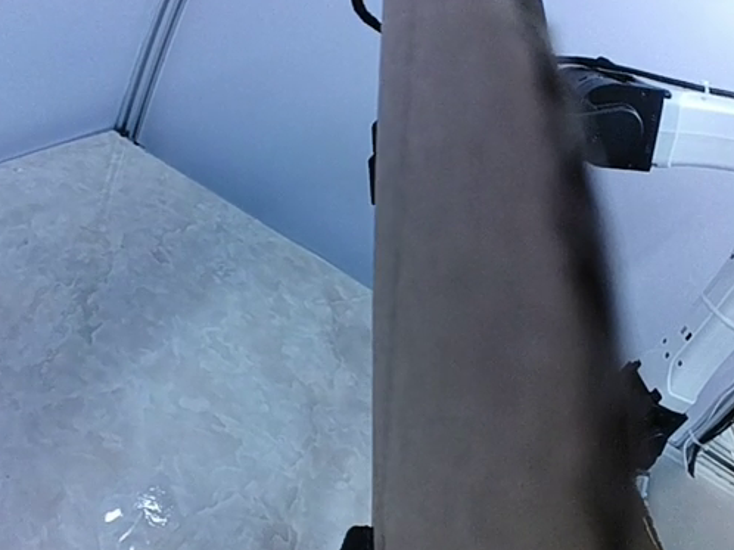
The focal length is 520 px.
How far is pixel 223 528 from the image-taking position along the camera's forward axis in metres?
0.312

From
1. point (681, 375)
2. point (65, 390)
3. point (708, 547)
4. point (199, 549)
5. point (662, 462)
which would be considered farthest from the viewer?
point (662, 462)

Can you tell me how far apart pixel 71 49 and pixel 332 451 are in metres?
0.549

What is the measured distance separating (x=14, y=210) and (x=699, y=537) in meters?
0.915

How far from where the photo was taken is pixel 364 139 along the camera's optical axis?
67.3 cm

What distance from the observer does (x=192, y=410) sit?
1.247 feet

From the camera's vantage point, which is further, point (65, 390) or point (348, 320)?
point (348, 320)

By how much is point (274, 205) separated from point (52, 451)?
1.664 feet

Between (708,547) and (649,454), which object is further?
(708,547)

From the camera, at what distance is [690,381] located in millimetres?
428

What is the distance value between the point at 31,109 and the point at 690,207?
0.846 m

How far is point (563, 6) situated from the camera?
1.781 ft

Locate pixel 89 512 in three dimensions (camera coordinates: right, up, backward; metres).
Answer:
(-0.175, -0.148, -0.272)

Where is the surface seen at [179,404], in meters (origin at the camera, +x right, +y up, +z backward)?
(-0.146, -0.100, -0.378)

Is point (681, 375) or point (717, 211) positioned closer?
point (681, 375)

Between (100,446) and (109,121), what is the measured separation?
1.827 ft

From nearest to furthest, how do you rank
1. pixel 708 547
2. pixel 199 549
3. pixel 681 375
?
1. pixel 199 549
2. pixel 681 375
3. pixel 708 547

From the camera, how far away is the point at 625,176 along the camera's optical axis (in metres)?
0.607

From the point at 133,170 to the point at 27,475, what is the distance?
445 millimetres

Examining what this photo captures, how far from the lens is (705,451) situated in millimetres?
756

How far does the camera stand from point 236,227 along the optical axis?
629 mm

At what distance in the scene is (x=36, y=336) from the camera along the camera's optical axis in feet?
1.155

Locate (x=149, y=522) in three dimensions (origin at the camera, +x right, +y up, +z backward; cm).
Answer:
(-14.0, -15.8, -28.8)
